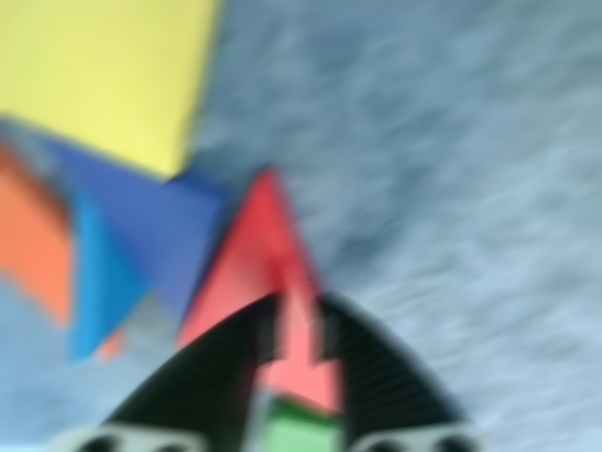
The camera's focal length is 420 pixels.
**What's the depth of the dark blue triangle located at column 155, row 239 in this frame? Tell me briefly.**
About 10.6 cm.

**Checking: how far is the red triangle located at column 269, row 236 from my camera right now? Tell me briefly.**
10.0 cm, roughly.

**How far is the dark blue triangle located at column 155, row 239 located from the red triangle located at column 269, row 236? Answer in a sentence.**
It comes to 3.0 cm.

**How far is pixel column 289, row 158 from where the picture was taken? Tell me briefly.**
Maybe 9.3 cm.

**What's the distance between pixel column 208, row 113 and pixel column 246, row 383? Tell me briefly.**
Roughly 6.0 cm in a straight line.

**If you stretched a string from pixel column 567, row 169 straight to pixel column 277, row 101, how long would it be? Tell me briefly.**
Roughly 5.8 cm.

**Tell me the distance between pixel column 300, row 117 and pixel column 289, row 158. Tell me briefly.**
1.0 cm

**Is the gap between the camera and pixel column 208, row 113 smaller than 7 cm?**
Nope.

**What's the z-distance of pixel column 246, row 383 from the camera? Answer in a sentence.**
The depth is 9.5 cm.

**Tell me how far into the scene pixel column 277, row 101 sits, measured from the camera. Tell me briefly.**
Maybe 8.6 cm.

